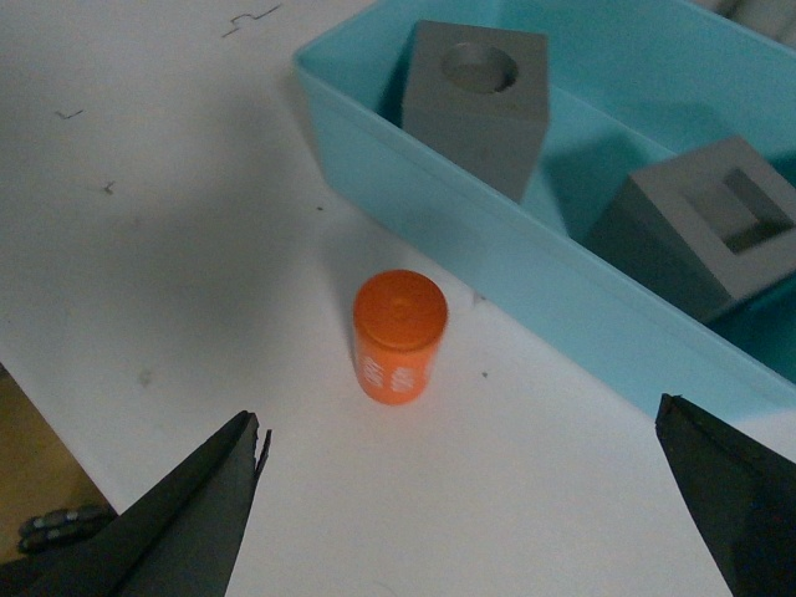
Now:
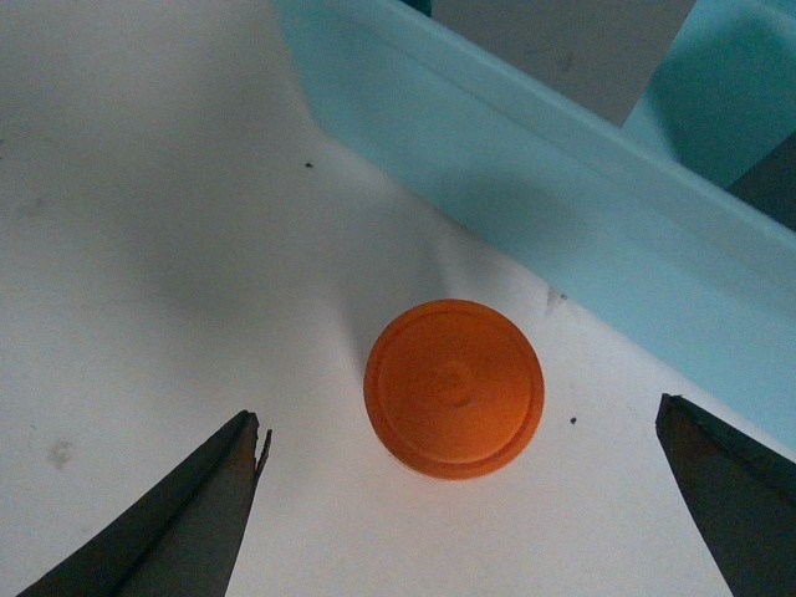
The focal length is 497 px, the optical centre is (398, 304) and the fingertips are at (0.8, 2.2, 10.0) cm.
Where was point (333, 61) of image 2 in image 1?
[342, 145]
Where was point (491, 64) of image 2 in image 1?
[434, 156]
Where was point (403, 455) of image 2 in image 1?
[370, 341]
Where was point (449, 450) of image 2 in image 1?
[395, 340]
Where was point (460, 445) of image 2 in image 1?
[402, 338]
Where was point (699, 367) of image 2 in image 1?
[564, 341]
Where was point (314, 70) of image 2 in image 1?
[329, 149]
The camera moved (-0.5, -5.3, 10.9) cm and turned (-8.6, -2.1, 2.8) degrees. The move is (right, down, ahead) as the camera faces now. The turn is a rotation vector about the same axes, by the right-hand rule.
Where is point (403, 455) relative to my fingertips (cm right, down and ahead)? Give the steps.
In image 1: (370, 341)
Lens distortion: small
With the camera's turn undone = (370, 341) rotated by (8.6, 2.1, -2.8) degrees = (388, 267)
Parallax in y = 267 - 455 = -188 px
Pixels from centre = 267 - 304 = -37 px
Depth = (focal length * move down - pixels from centre * move ahead) / parallax = (497 * (-5.3) - (-37) * 10.9) / (-188) = (-2634.1 - (-403.3)) / (-188) = -2230.8 / (-188) = 11.9 cm
Right of the camera = (x - centre x) * depth / focal length = (403 - 398) * 11.9 / 497 = 0.1 cm
Down from the camera = (y - centre y) * depth / focal length = (455 - 304) * 11.9 / 497 = 3.6 cm
Offset = (right, down, depth) - fingertips = (0.1, 3.6, 11.9) - (0.8, 2.2, 10.0) = (-0.7, 1.4, 1.9) cm
Between the fingers? no
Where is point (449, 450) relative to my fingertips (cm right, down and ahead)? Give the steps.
In image 1: (395, 340)
Lens distortion: small
With the camera's turn undone = (395, 340) rotated by (8.6, 2.1, -2.8) degrees = (413, 265)
Parallax in y = 265 - 450 = -185 px
Pixels from centre = 265 - 304 = -39 px
Depth = (focal length * move down - pixels from centre * move ahead) / parallax = (497 * (-5.3) - (-39) * 10.9) / (-185) = (-2634.1 - (-425.1)) / (-185) = -2209 / (-185) = 11.9 cm
Right of the camera = (x - centre x) * depth / focal length = (449 - 398) * 11.9 / 497 = 1.2 cm
Down from the camera = (y - centre y) * depth / focal length = (450 - 304) * 11.9 / 497 = 3.5 cm
Offset = (right, down, depth) - fingertips = (1.2, 3.5, 11.9) - (0.8, 2.2, 10.0) = (0.4, 1.3, 1.9) cm
Between the fingers? no
